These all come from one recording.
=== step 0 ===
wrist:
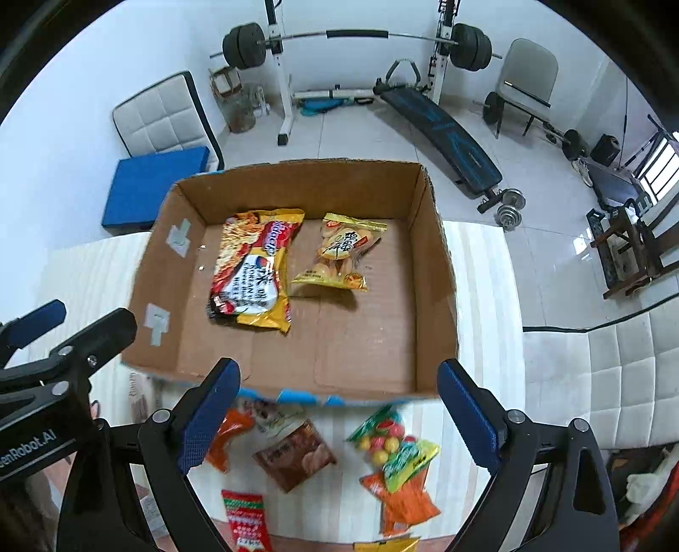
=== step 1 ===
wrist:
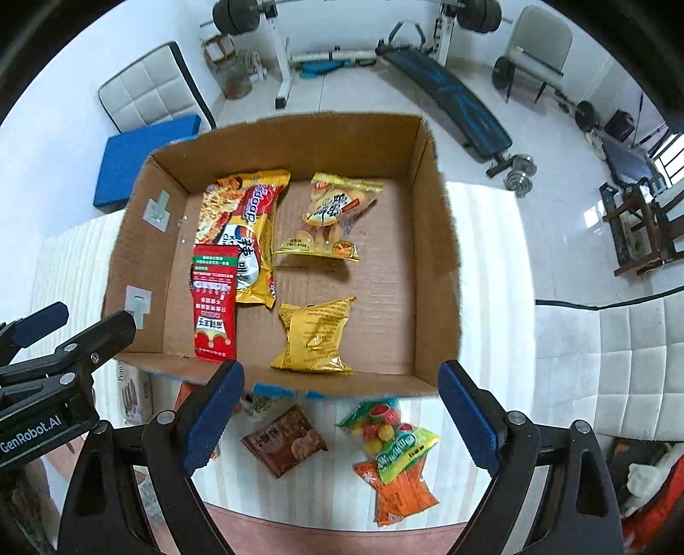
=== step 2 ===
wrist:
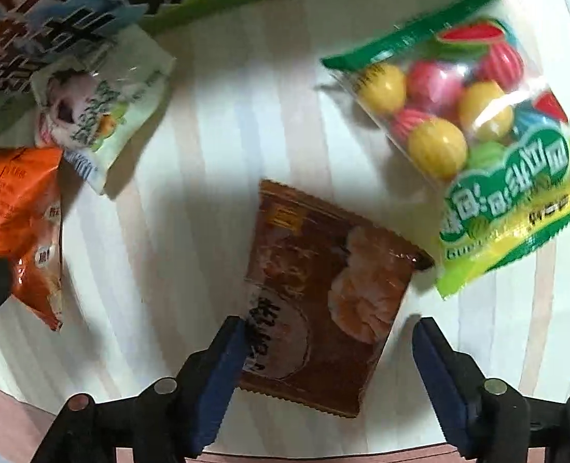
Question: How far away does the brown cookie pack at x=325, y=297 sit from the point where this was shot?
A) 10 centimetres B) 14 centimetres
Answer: A

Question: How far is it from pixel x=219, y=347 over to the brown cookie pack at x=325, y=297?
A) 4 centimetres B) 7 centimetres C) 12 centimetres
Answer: A

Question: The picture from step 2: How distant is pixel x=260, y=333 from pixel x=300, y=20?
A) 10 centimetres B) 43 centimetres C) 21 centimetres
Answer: A

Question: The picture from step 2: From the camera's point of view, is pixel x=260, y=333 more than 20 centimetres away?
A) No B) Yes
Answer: A

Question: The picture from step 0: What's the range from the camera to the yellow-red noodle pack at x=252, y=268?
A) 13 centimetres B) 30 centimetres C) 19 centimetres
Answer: B

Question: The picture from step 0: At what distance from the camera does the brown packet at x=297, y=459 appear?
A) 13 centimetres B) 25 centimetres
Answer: B

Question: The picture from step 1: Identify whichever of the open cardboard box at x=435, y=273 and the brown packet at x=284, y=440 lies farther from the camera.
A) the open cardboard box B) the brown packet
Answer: B

